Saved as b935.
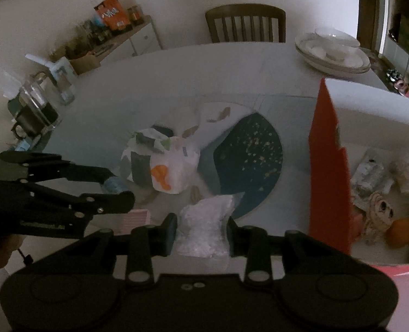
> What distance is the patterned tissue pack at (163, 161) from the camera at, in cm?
~25.7 cm.
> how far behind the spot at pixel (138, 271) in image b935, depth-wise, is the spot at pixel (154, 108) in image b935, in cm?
~36.5 cm.
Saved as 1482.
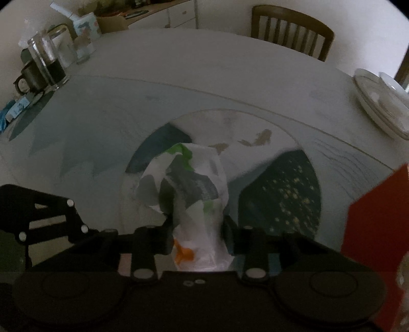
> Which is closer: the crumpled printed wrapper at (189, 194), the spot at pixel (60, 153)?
The crumpled printed wrapper at (189, 194).
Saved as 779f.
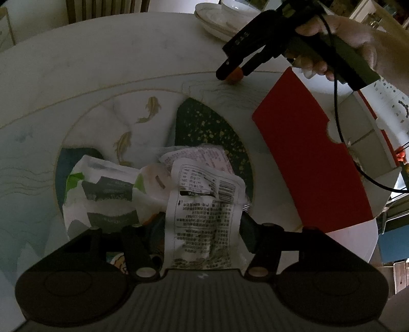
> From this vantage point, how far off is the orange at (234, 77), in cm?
~29.8 cm.
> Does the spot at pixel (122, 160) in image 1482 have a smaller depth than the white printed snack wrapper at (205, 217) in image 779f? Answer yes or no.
No.
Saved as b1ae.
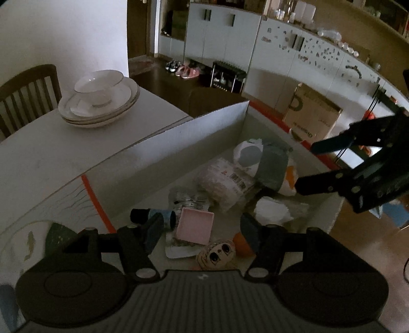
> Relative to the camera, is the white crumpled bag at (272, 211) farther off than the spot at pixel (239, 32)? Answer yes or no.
No.
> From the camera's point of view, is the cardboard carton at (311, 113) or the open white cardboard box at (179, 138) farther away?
The cardboard carton.
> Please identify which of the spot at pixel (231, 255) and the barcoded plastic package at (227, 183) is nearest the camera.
The spot at pixel (231, 255).
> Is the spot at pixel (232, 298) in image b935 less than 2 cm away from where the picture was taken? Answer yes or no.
No.
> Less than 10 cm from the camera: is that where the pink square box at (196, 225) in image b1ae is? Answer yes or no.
No.
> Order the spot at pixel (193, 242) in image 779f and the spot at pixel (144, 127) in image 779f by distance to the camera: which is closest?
The spot at pixel (193, 242) in image 779f.
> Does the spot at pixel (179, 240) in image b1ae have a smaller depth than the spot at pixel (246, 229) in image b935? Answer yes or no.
No.
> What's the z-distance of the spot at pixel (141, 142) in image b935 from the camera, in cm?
~25.7 cm.
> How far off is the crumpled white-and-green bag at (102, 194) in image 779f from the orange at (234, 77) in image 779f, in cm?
~27.7 cm.
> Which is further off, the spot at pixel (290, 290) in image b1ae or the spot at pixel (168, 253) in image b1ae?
The spot at pixel (168, 253) in image b1ae.
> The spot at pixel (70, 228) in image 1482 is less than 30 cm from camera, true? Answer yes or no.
Yes.
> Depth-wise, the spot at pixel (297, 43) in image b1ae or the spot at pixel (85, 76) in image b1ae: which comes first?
The spot at pixel (85, 76) in image b1ae.
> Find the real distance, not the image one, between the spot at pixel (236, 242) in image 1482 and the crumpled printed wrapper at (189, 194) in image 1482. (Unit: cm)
~3.9 cm.
